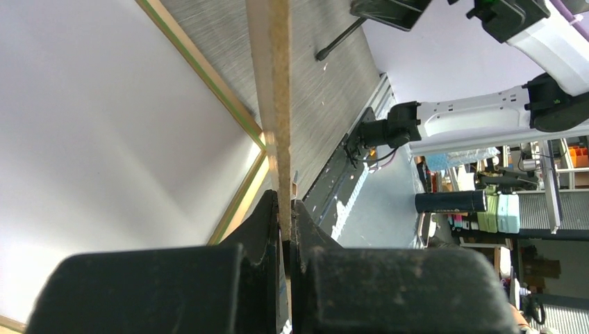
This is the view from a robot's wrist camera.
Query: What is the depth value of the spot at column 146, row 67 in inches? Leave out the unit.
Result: 13.4
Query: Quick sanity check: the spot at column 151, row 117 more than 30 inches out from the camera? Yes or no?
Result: No
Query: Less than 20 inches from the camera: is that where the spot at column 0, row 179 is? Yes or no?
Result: Yes
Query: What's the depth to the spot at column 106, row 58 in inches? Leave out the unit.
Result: 12.1
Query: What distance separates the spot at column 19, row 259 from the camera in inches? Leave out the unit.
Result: 9.5
